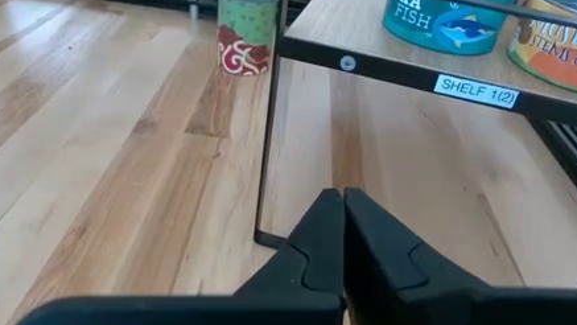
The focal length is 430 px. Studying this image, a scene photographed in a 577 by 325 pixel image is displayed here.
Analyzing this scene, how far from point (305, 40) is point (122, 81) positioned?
29.5 centimetres

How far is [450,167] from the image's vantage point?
0.39 m

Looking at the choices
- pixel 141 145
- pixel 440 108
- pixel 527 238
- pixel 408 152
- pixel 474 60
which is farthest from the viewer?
pixel 440 108

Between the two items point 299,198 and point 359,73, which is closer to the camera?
point 359,73

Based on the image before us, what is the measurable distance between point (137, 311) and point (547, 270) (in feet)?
1.11

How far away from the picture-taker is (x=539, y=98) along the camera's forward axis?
0.19 meters

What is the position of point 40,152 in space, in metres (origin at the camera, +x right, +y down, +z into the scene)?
(-0.193, -0.008, 0.338)

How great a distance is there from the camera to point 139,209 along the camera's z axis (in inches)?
11.99

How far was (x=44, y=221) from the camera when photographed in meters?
0.29

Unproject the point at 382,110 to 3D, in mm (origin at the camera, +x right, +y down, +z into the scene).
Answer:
(100, -56, 455)

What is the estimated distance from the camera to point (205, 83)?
0.45 m

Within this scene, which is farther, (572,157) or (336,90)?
(336,90)

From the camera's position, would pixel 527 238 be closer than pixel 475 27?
No

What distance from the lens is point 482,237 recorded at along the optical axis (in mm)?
323

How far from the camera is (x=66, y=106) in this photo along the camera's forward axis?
0.39 metres

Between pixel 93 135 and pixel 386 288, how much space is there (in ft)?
1.15

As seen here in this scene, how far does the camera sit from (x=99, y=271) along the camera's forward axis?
0.860 ft

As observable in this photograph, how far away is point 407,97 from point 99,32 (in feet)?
1.24

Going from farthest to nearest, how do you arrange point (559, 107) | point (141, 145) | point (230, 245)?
1. point (141, 145)
2. point (230, 245)
3. point (559, 107)

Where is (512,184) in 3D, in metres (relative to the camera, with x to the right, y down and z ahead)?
(0.200, 0.019, 0.380)

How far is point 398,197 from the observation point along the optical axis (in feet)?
1.14

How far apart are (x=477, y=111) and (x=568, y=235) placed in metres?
0.18

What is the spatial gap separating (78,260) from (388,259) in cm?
24.7
